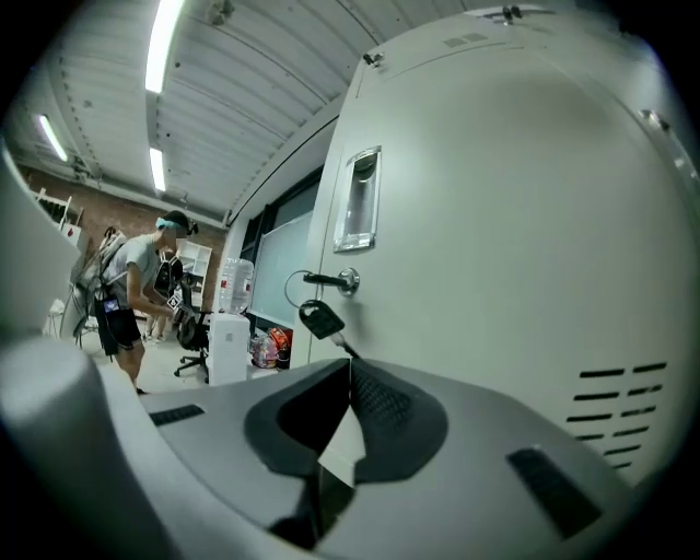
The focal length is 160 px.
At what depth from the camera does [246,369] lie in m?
1.118

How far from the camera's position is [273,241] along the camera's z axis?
2.225 metres

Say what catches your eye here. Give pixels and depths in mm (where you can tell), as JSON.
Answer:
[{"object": "key", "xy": [328, 283]}, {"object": "dark fob", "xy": [319, 321], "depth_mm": 92}]

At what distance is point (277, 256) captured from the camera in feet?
6.695

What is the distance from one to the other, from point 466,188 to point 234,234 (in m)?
3.917

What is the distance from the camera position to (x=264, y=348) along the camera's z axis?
4.339 ft

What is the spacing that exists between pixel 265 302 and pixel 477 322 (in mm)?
2319

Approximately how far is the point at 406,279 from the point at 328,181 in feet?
0.477

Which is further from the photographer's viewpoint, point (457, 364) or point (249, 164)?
point (249, 164)

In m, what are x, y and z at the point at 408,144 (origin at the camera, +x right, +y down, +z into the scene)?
(0.048, -0.107, 0.109)

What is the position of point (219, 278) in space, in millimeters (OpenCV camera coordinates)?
(-2953, 43, 3174)

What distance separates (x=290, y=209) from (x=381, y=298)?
246.2cm

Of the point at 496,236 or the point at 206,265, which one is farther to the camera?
the point at 206,265

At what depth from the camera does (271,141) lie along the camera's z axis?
1.623m

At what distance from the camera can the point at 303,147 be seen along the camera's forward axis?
1491 millimetres

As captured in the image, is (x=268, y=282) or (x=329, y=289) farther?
(x=268, y=282)

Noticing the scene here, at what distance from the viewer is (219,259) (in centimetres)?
340.5

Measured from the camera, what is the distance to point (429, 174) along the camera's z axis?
0.309ft
